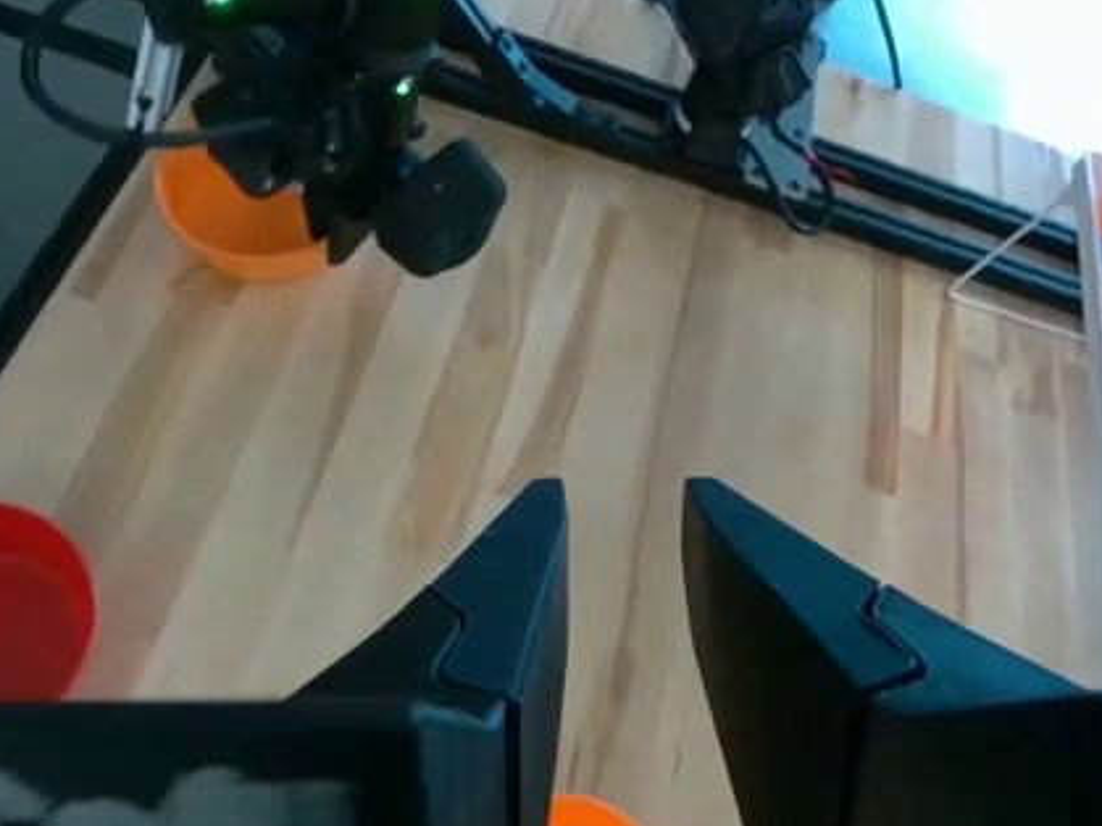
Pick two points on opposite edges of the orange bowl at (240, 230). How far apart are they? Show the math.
Actual size ≈ 10.9 cm
Edges: (155, 185), (326, 261)
Size in the image = √((326 - 155)² + (261 - 185)²) = 187 px
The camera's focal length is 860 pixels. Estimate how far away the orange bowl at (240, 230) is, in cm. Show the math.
Depth = focal length × actual size / size in the image = 860 × 10.9 / 187 = 50.1 cm
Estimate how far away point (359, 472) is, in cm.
49.3
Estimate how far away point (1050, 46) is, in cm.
239.8
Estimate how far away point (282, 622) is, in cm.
44.8
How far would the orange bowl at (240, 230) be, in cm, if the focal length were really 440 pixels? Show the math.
Depth = focal length × actual size / size in the image = 440 × 10.9 / 187 = 25.6 cm
